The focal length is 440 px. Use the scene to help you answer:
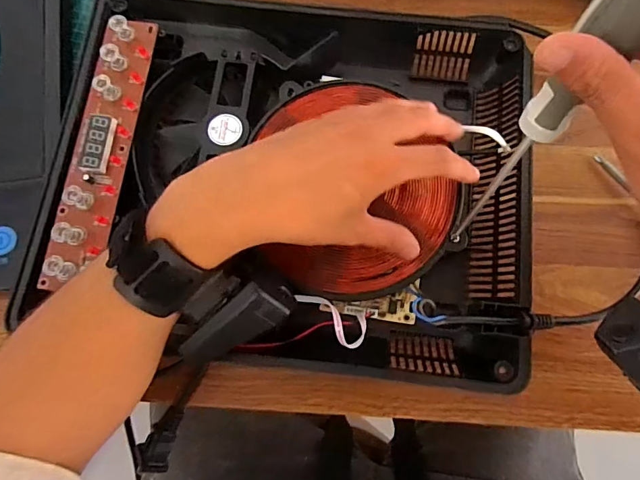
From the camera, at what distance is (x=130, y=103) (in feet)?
1.108

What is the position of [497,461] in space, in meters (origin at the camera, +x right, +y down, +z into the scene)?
(0.184, 0.228, 0.448)

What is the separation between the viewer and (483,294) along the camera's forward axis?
1.051ft

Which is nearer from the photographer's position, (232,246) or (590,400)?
(232,246)

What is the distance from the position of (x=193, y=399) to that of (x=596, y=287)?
0.322 metres

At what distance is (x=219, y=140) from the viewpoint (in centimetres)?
33.4

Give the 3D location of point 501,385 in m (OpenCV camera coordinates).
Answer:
(0.119, 0.095, 0.281)

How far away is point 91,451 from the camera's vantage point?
0.289m

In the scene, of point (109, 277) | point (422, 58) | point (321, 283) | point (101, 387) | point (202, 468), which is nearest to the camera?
point (109, 277)

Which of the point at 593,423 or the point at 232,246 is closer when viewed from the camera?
the point at 232,246

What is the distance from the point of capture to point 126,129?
337 mm

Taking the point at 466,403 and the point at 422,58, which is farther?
the point at 422,58

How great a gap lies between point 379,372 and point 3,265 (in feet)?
0.980

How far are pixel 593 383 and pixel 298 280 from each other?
0.235 m

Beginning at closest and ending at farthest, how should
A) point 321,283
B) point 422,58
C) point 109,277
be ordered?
point 109,277 < point 321,283 < point 422,58

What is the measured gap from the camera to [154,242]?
225mm

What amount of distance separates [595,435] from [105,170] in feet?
1.956

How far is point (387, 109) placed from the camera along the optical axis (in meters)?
0.269

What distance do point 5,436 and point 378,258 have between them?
232 millimetres

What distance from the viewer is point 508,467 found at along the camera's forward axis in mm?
447

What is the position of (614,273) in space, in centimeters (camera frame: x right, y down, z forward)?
(23.3, 2.7, 32.9)

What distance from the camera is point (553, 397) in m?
0.316

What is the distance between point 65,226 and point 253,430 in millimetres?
294
